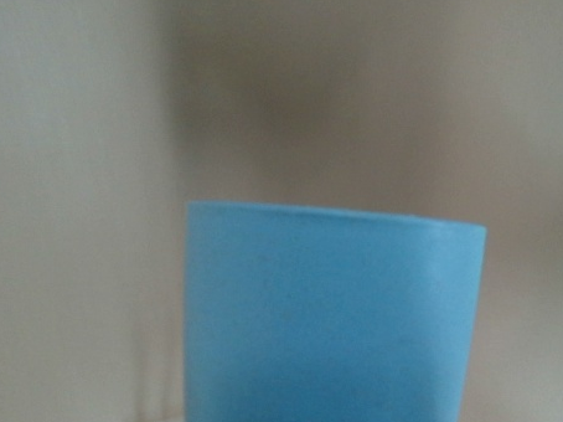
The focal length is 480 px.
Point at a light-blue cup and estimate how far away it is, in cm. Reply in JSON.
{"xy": [330, 319], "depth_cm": 9.0}
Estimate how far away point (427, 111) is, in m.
0.40
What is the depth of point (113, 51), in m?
0.30
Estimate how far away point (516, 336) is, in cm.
55.6
